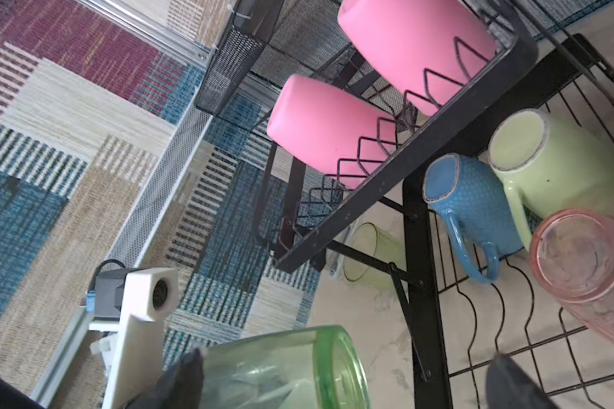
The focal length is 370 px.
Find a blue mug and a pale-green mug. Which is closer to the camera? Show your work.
Blue mug: pixel (465, 198), depth ~ 37.0 cm
Pale-green mug: pixel (556, 169), depth ~ 29.8 cm
Compare the depths: 29.8 < 37.0
Closer to the camera: pale-green mug
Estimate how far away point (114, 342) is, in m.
0.271
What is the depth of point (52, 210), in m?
0.670
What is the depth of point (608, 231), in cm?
24.6
